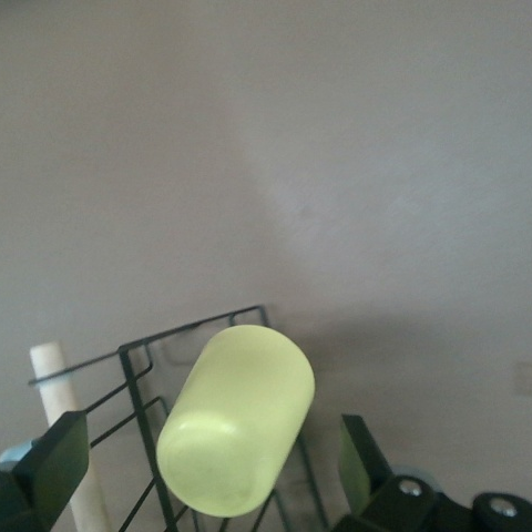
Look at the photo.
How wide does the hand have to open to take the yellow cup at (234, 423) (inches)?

About 2.0 in, judging by the image.

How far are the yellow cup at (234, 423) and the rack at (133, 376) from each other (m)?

Just about 0.229 m.

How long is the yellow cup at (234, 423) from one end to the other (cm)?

About 8.4 cm.

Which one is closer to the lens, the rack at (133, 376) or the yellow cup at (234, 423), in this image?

the yellow cup

